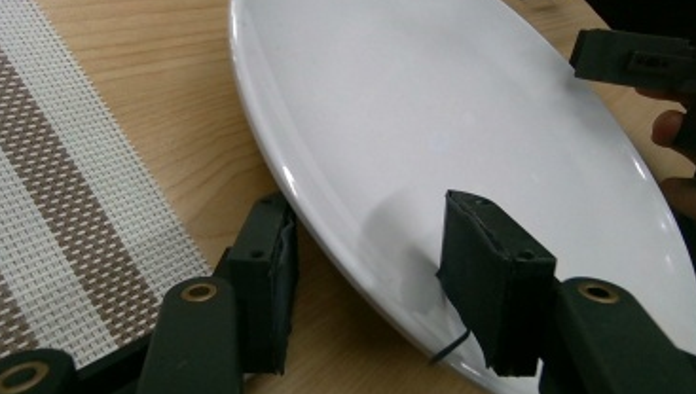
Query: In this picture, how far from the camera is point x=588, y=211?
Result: ~19.4 cm
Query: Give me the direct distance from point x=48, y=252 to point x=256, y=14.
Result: ~7.9 cm
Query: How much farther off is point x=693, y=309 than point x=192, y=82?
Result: ~4.0 cm
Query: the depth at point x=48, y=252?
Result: ~8.7 cm
